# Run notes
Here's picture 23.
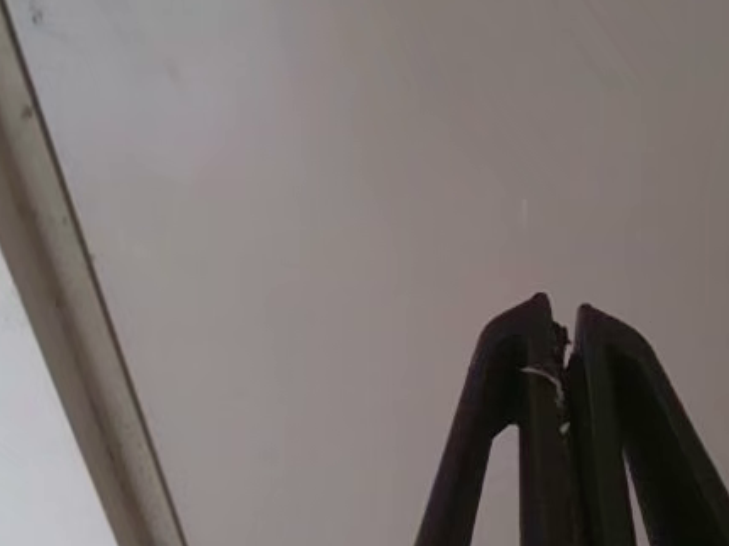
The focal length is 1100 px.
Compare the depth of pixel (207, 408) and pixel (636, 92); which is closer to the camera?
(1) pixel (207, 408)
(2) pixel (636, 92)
(2) pixel (636, 92)
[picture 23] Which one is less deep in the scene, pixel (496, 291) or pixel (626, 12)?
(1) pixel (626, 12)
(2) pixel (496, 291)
(1) pixel (626, 12)
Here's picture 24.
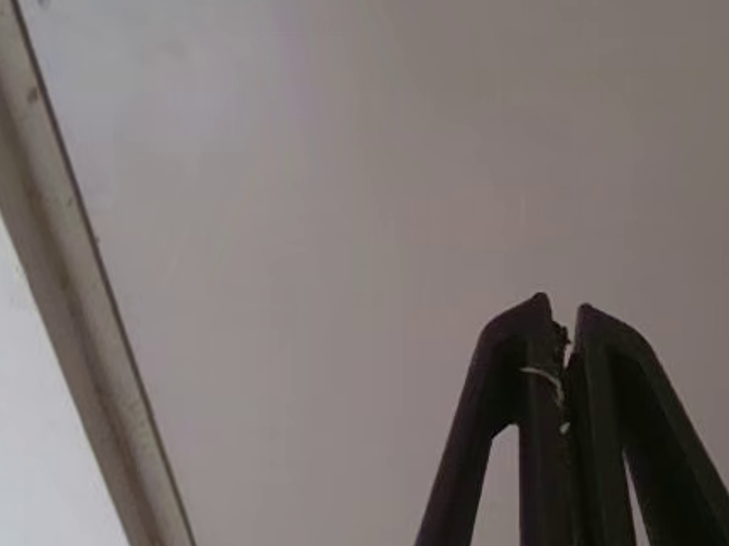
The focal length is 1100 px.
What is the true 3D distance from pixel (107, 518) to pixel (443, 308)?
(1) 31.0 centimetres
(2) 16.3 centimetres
(1) 31.0 centimetres
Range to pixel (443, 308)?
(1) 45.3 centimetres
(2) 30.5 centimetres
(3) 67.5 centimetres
(3) 67.5 centimetres
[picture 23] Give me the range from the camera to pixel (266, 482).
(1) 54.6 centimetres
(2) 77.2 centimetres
(2) 77.2 centimetres
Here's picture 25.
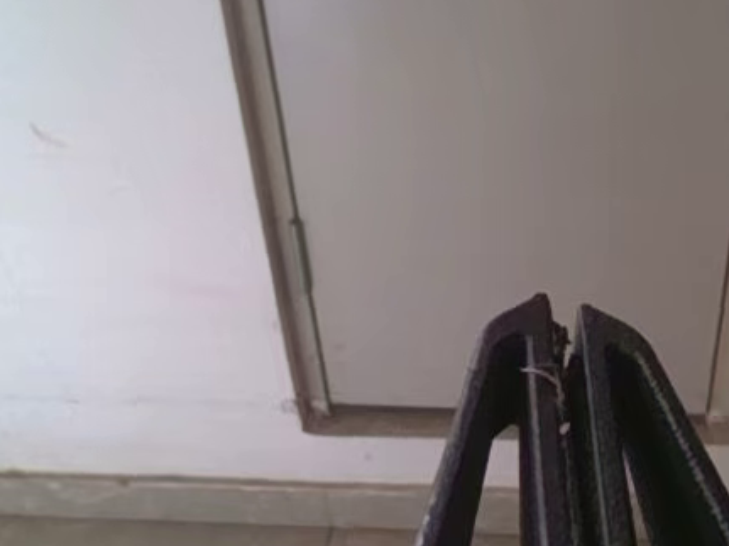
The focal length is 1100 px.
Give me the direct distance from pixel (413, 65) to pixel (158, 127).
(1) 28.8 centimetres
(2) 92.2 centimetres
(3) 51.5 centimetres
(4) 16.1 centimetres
(1) 28.8 centimetres
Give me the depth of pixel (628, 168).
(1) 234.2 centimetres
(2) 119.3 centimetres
(2) 119.3 centimetres
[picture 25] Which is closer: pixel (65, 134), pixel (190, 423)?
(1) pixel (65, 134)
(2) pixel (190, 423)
(1) pixel (65, 134)
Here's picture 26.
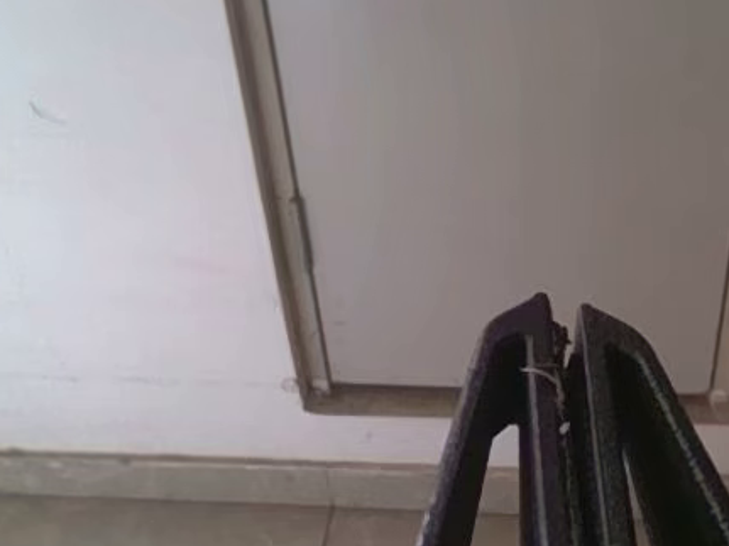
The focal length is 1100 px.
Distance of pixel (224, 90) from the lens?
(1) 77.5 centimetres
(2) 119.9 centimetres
(2) 119.9 centimetres
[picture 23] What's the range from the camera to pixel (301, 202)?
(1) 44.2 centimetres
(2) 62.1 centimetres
(2) 62.1 centimetres
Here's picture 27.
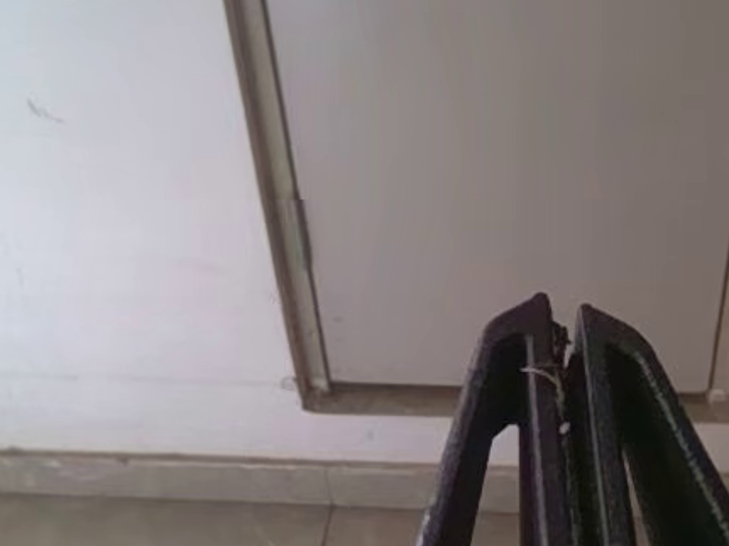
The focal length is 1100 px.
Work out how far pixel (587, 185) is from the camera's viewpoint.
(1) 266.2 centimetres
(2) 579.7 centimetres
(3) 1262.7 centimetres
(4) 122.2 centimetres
(4) 122.2 centimetres
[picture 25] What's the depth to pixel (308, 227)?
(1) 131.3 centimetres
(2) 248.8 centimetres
(1) 131.3 centimetres
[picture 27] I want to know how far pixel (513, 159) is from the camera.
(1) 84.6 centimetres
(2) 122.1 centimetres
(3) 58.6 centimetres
(2) 122.1 centimetres
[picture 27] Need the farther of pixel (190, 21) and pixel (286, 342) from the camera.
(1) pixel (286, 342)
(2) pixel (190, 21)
(1) pixel (286, 342)
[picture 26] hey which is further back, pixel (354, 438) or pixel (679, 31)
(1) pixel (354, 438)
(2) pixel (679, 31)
(1) pixel (354, 438)
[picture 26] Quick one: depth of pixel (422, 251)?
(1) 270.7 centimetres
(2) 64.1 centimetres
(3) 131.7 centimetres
(3) 131.7 centimetres
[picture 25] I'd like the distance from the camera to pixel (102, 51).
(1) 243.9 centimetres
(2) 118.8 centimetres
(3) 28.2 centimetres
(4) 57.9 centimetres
(2) 118.8 centimetres
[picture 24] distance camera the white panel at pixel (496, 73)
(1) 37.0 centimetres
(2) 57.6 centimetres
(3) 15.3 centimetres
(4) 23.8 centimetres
(2) 57.6 centimetres
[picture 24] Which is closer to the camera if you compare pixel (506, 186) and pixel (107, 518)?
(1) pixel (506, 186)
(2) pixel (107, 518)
(1) pixel (506, 186)
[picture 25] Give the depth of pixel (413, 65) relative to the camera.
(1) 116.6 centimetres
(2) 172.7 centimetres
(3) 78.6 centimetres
(1) 116.6 centimetres
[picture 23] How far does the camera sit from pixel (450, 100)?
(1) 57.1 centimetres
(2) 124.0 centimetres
(1) 57.1 centimetres
